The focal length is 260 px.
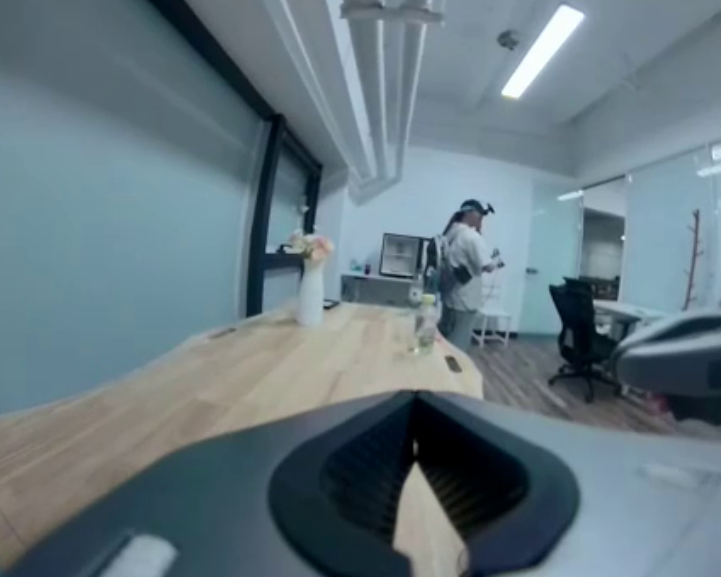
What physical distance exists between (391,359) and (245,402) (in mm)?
388

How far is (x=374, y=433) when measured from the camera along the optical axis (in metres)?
0.085

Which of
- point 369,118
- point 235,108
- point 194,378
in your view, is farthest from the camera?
point 369,118

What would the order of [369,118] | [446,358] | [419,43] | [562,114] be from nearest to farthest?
[446,358] < [419,43] < [369,118] < [562,114]

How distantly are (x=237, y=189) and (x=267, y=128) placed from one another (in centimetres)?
45.8

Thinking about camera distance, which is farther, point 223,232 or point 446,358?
point 223,232

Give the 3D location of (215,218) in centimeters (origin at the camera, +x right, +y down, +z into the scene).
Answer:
(-73.3, -33.1, 120.8)

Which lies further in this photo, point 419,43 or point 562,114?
point 562,114

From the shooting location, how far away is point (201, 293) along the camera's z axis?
119.2cm

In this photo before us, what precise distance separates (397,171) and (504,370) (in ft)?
8.658

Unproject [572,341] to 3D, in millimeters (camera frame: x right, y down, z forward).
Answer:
(1764, 496, 1715)

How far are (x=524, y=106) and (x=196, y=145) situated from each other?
4.168 m

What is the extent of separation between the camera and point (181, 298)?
1053 millimetres

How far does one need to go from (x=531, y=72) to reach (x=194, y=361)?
314.0cm

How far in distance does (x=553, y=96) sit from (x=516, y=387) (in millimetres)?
3791

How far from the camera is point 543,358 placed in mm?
2536

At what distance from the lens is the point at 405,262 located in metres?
2.921

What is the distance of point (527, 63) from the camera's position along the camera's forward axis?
4.935 feet

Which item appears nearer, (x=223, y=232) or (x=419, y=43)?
(x=419, y=43)

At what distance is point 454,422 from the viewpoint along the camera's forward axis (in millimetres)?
80

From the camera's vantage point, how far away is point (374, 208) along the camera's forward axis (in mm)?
3379

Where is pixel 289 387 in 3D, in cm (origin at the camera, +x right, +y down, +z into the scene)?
(-14.8, 20.2, 52.0)

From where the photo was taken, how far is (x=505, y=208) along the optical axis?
3.132 metres
